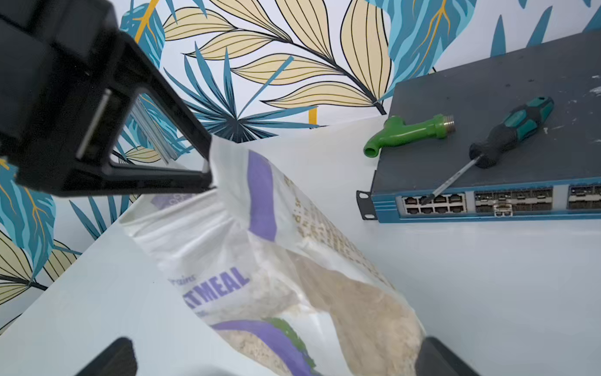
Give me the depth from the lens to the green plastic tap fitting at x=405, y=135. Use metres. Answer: It's about 0.383 m away.
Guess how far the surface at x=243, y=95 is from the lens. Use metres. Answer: 0.685 m, roughly.
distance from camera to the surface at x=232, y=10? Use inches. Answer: That's 22.7 in.
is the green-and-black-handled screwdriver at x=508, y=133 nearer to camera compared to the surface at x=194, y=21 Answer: yes
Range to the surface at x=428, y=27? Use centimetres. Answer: Somewhere near 49.5 cm.
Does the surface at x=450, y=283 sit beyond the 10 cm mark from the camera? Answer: yes
